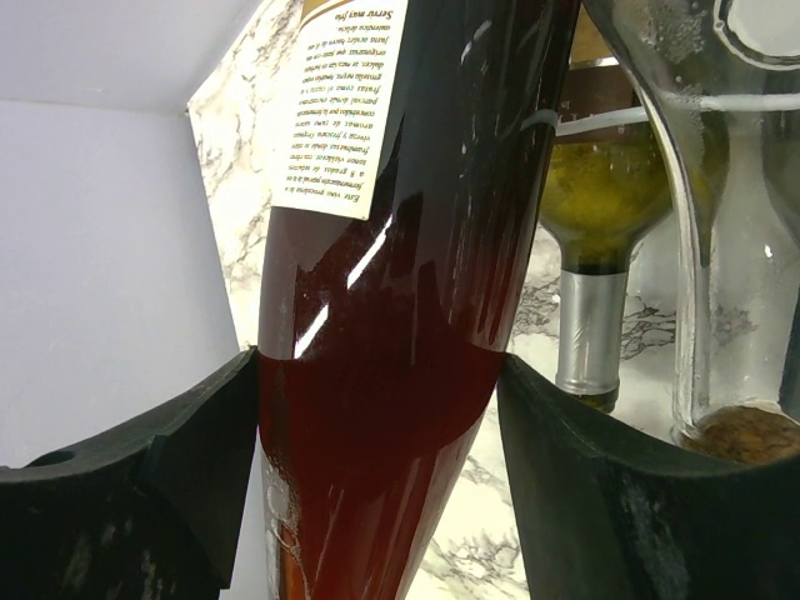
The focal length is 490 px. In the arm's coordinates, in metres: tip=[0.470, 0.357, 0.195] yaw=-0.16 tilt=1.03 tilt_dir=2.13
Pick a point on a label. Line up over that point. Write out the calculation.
Label: at (348, 40)
Spot straight below the gripper: (574, 315)
Offset right in the picture ≈ 0.022 m (measured in the arm's xy plane; from this camera angle, the point appears left of the landing spot)
Offset up in the picture ≈ 0.082 m
Picture right, in the arm's axes = (cos(yaw), sin(yaw)) = (cos(-0.16), sin(-0.16)) = (0.987, -0.159)
Picture up, in the arm's axes = (-sin(yaw), cos(yaw)) = (0.159, 0.987)
Move = offset right · picture right + offset up · picture up = 0.022 · (0.987, -0.159) + 0.082 · (0.159, 0.987) = (0.035, 0.077) m
New position = tip + move = (0.470, 0.357) + (0.035, 0.077) = (0.505, 0.434) m
Length of the move = √(0.035² + 0.077²) = 0.085 m
Lined up already (within 0.02 m)? 0.085 ≥ 0.02, so no
